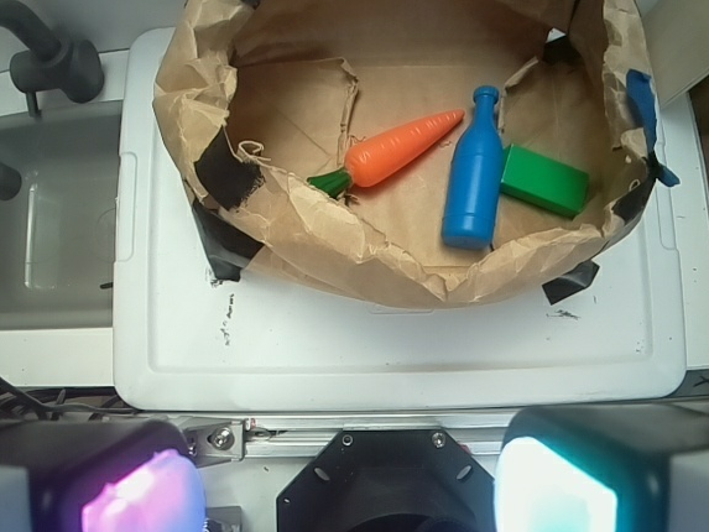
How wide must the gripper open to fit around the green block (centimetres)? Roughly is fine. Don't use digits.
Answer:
Three centimetres
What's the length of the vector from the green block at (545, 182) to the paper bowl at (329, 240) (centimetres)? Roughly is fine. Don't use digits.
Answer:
Eighteen centimetres
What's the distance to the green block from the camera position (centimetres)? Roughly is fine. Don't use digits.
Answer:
Twenty-seven centimetres
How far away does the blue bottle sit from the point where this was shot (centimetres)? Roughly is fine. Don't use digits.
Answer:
Twenty-six centimetres
